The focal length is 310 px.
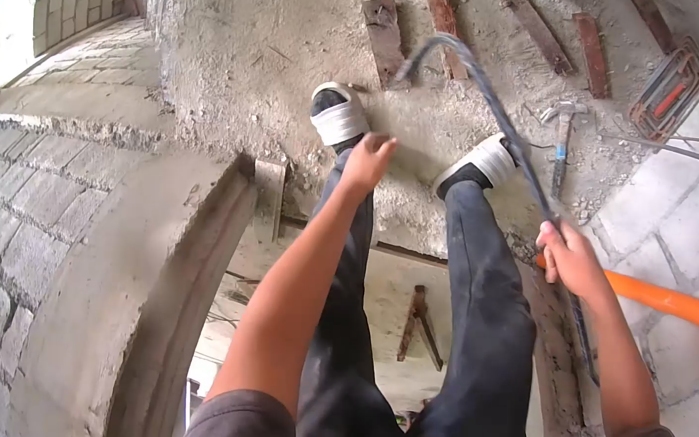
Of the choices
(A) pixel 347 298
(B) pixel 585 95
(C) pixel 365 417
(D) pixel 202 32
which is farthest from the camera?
(D) pixel 202 32

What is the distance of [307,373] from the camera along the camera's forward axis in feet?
1.224

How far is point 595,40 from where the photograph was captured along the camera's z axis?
403 millimetres

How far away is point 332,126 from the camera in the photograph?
0.663 m

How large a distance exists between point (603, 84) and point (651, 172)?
1.126 ft

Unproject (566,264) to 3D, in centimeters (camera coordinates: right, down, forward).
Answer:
(26.8, 5.3, 30.4)

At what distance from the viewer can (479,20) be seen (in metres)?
0.511

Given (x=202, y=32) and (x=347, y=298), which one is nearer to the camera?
(x=347, y=298)

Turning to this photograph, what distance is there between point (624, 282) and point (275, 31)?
1018 millimetres

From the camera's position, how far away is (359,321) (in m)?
0.446

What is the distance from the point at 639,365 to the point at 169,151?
1.168 metres

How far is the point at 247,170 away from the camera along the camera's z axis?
2.821ft

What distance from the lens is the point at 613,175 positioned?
2.152 feet

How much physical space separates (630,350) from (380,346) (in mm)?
1551

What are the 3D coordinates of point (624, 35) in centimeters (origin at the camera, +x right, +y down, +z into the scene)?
(63.2, -48.2, 40.1)

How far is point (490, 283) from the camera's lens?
489 millimetres

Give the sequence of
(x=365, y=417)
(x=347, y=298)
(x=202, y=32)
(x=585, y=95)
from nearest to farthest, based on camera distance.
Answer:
(x=365, y=417) → (x=347, y=298) → (x=585, y=95) → (x=202, y=32)

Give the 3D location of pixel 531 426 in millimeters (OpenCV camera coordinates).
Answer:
(441, 516, 524)

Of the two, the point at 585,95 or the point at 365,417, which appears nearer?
the point at 365,417

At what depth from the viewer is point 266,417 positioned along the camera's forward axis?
20.3cm

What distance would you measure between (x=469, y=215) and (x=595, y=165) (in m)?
0.474

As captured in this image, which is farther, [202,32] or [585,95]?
[202,32]

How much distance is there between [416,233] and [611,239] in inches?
25.67
